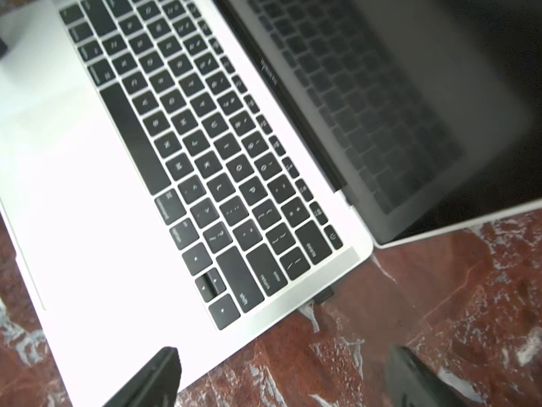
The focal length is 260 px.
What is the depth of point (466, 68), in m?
0.11
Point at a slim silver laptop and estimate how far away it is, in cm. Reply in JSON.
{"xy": [210, 138], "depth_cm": 19.8}
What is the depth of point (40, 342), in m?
0.17
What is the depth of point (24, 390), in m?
0.17
